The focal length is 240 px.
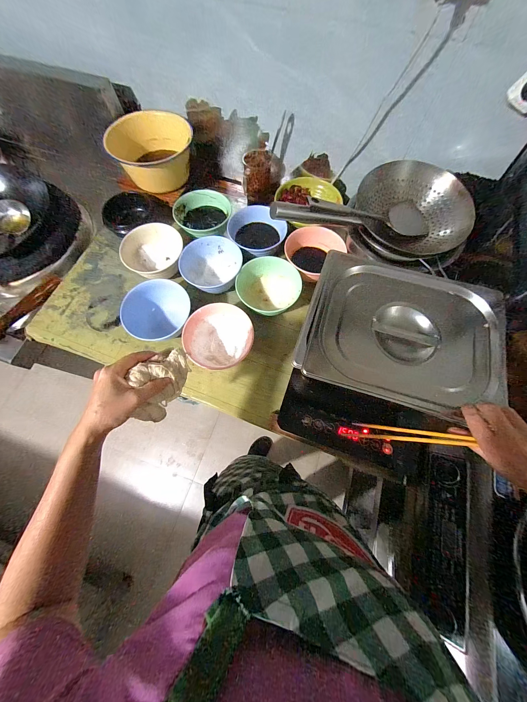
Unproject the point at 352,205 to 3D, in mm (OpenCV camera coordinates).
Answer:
(218, -359, 584)

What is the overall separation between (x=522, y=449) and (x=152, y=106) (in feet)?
3.575

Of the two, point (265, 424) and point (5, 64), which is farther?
point (5, 64)

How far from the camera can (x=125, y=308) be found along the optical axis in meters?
0.561

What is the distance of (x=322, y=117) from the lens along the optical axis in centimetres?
58.2

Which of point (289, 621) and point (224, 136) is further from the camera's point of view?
point (224, 136)

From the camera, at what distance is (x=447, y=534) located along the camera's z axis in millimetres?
419

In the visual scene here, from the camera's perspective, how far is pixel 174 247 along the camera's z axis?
0.633 metres

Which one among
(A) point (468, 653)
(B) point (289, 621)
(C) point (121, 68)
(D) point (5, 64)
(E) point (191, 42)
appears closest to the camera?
(B) point (289, 621)

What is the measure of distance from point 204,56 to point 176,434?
1.373 metres

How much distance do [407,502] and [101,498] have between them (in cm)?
125.8

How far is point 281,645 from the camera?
15.7 cm

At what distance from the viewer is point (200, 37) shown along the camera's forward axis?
540 millimetres

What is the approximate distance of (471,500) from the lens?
42.3 cm

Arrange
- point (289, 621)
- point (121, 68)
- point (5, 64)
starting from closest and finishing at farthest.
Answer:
point (289, 621) → point (121, 68) → point (5, 64)

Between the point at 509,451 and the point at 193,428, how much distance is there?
123.3 centimetres

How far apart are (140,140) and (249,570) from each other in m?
0.951

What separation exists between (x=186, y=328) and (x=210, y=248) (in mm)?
249

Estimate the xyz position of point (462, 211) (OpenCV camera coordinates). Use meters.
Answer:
(0.462, -0.325, 0.551)

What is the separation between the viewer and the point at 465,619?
36.6 cm

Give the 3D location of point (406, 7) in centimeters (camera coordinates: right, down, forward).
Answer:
(24.0, -57.5, 39.8)

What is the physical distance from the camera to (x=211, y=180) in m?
0.791

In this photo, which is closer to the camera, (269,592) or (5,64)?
(269,592)
